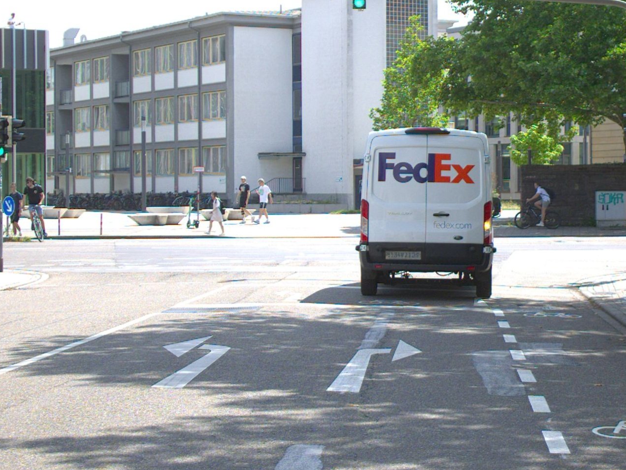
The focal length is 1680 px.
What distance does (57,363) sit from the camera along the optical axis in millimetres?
15470

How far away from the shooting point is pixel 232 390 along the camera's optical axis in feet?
43.5

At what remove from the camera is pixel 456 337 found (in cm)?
1867

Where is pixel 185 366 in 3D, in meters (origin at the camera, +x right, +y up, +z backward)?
(-1.13, -1.15, -14.90)

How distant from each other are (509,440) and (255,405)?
7.33 feet

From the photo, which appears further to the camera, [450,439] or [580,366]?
[580,366]

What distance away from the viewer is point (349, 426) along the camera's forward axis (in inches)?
442

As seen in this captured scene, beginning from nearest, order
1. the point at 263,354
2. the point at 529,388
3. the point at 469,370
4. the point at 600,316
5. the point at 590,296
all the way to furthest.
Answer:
1. the point at 529,388
2. the point at 469,370
3. the point at 263,354
4. the point at 600,316
5. the point at 590,296

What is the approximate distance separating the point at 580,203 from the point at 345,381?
5053 cm

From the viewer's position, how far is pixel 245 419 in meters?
11.6

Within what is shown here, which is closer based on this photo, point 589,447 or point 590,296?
point 589,447

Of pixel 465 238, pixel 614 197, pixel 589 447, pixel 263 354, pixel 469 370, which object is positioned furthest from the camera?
pixel 614 197

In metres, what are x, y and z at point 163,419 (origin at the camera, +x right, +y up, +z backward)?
(-1.02, -1.25, -11.58)

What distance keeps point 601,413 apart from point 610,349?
209 inches

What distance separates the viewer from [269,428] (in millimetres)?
11155

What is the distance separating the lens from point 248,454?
10042 mm

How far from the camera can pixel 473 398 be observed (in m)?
12.9

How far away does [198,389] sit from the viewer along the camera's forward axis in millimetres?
13244

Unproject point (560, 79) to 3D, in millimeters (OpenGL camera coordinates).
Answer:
(8710, 5434, -59014)

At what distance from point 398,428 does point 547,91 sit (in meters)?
59.0

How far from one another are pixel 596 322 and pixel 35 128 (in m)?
16.5

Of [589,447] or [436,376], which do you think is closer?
[589,447]

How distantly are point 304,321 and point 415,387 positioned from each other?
22.1ft
